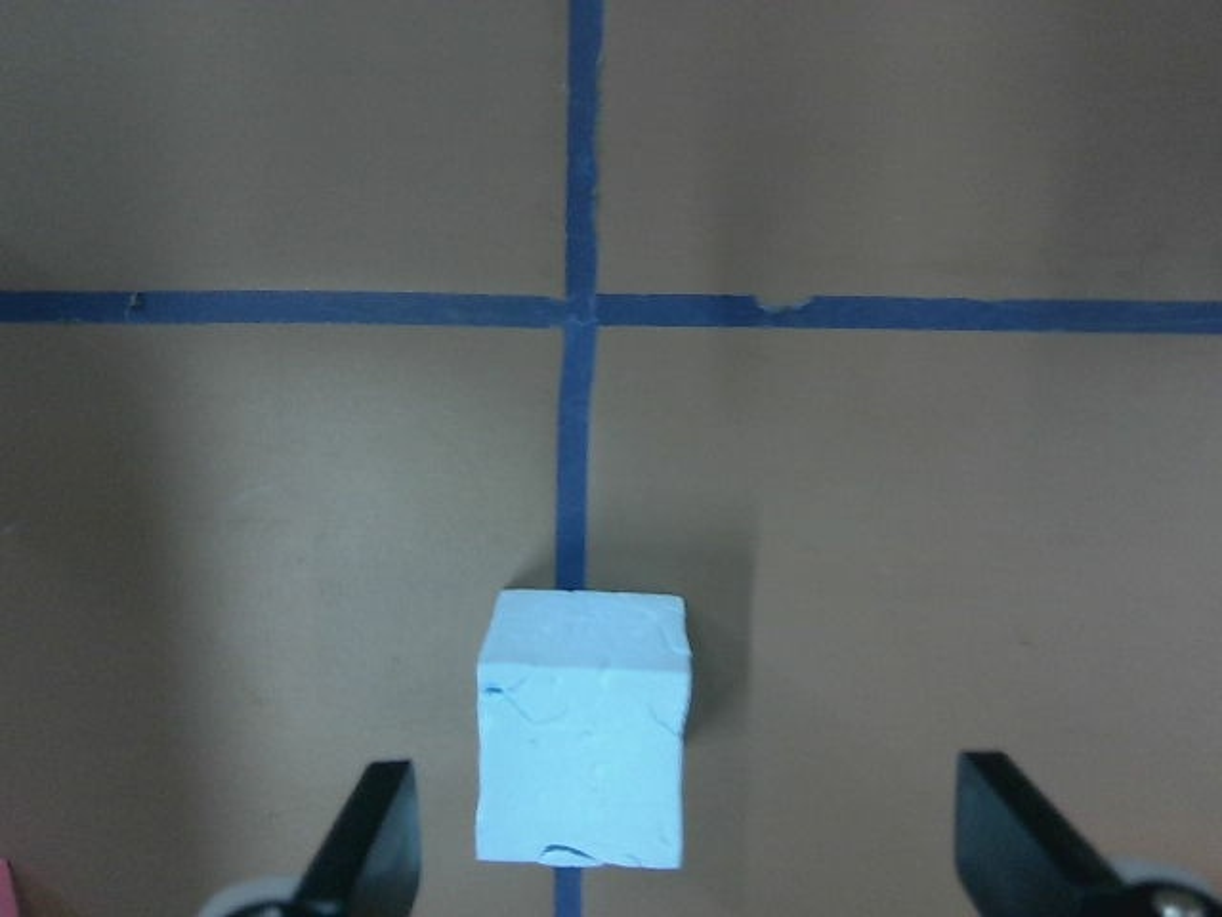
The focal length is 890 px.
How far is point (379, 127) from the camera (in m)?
0.26
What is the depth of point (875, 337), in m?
0.27
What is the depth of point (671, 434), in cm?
28.3
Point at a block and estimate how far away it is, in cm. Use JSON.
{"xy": [583, 673], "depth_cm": 24.0}
